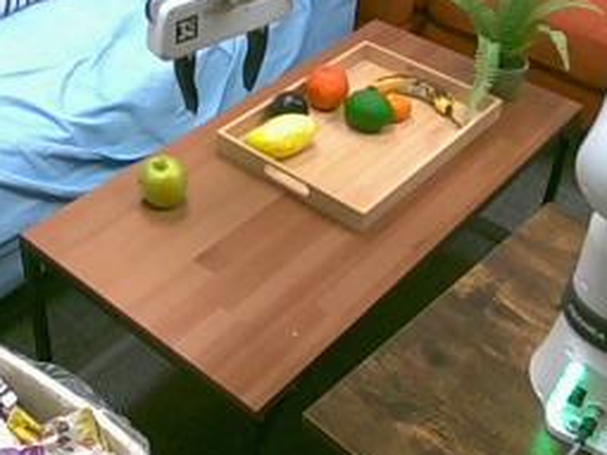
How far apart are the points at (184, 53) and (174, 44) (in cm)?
3.0
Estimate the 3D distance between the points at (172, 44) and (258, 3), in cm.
12.5
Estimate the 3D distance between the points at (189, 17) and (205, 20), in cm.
2.4
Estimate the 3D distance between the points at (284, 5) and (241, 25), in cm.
6.6
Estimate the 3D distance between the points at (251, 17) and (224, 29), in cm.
3.9
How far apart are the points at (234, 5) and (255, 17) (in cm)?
4.0
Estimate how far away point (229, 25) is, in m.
1.141
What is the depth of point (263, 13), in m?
1.163
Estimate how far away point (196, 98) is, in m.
1.181
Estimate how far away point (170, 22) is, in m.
1.084
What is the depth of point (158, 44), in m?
1.096
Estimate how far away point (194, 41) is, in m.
1.120
